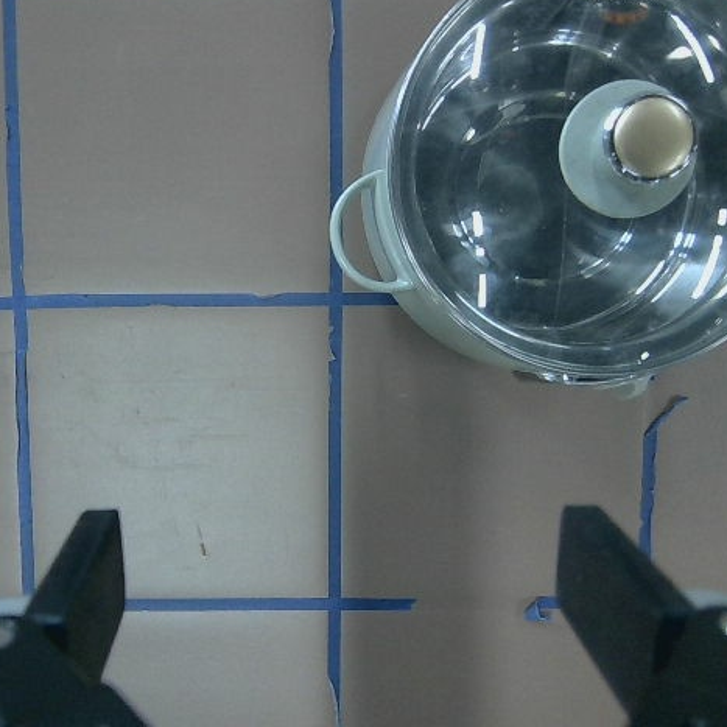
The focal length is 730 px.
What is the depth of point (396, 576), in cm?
56.5
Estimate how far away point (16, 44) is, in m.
0.536
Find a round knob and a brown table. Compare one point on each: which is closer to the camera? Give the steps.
Round knob: at (648, 136), depth ≈ 34.3 cm
Brown table: at (167, 136), depth ≈ 54.0 cm
Compare the depths: 34.3 < 54.0
Answer: round knob
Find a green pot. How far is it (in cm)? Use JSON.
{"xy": [402, 284], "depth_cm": 42.3}
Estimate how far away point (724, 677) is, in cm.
8.8
